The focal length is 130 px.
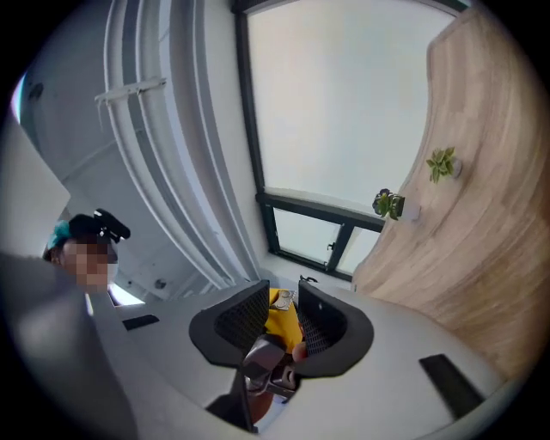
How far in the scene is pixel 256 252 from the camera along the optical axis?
1.56 metres

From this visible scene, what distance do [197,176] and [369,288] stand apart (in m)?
1.34

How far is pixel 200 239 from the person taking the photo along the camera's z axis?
3.497 ft

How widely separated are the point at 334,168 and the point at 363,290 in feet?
2.65

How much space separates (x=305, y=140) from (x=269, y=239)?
1262mm

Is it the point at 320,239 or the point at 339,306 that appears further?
the point at 320,239

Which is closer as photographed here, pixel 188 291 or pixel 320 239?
pixel 320 239

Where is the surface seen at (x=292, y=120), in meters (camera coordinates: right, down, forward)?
(0.077, -0.684, 0.769)

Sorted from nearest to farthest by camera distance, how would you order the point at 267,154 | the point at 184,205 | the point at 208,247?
1. the point at 184,205
2. the point at 267,154
3. the point at 208,247

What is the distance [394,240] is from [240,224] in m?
1.21

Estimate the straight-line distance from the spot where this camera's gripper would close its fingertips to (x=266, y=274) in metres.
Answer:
1.88

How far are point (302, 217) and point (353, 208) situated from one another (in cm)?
46.9

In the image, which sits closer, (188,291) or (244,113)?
(244,113)

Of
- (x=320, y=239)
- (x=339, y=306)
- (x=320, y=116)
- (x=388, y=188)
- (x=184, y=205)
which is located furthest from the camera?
(x=320, y=239)

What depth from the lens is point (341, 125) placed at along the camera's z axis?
0.66 meters

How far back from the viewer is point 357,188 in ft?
2.84

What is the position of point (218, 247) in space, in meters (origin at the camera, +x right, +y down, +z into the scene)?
(-0.633, 0.279, 1.218)

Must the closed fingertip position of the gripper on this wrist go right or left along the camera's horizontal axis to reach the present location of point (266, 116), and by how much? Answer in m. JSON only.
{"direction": "left", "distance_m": 0.103}

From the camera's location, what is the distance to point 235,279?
1.62m

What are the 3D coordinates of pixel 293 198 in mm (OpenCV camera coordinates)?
(108, -192, 1150)

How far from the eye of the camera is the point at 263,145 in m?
0.99

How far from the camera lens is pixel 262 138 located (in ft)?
3.13

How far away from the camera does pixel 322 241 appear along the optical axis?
1318 mm

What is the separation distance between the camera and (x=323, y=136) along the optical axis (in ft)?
2.47

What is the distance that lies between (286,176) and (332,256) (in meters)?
0.97

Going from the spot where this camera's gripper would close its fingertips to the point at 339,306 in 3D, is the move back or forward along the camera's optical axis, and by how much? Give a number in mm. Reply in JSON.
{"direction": "back", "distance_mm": 44}

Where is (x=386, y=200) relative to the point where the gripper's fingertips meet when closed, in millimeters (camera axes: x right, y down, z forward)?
(340, -113, 238)
